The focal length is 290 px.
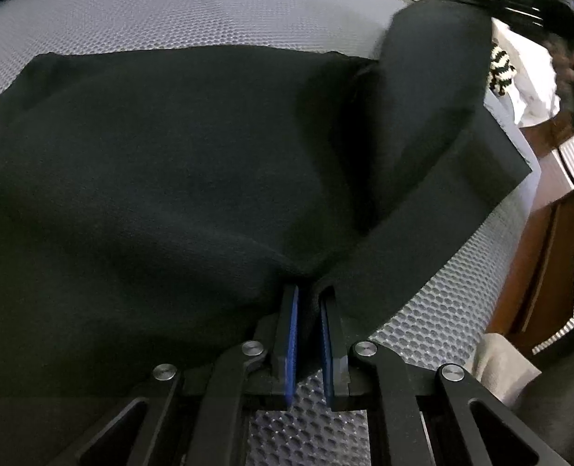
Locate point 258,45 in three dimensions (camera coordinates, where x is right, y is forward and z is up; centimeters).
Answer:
(-2.6, 20.0, 15.4)

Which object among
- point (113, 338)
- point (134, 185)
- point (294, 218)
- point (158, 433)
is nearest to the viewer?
point (158, 433)

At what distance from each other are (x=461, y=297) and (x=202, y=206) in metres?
0.173

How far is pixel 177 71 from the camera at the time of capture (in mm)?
152

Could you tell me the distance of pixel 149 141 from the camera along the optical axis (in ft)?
0.439

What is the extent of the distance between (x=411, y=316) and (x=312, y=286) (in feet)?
0.223

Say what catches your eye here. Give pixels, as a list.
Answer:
- grey mesh mattress [175, 2]

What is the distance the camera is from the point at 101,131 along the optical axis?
0.407 ft

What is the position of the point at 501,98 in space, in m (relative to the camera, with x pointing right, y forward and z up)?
(0.598, 0.571, 0.373)

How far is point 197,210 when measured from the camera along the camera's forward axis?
132mm

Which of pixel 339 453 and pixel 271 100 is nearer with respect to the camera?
pixel 339 453

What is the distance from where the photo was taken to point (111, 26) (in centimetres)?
15.7

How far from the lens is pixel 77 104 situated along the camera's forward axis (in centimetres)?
12.0

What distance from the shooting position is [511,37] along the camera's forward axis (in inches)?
23.36

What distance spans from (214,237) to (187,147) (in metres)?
0.053

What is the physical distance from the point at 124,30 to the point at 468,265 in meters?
0.327

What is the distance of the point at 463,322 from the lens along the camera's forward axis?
157mm

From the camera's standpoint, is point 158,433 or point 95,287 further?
point 95,287
